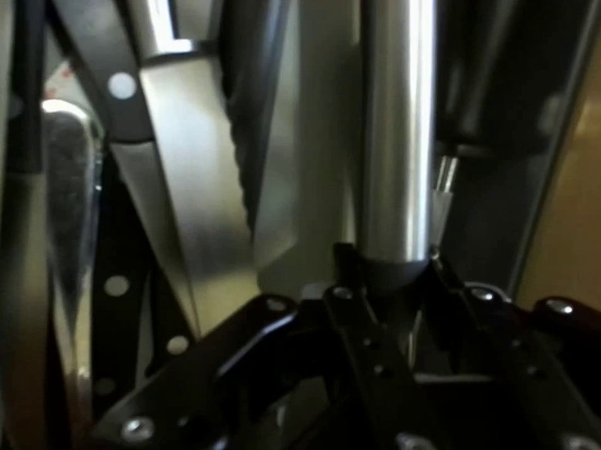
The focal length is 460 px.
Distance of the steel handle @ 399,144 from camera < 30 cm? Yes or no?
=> Yes.
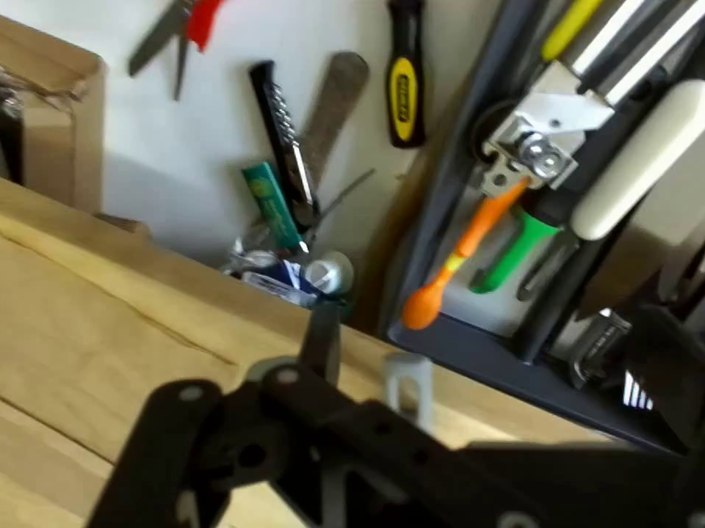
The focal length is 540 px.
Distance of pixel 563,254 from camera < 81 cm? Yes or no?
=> Yes.
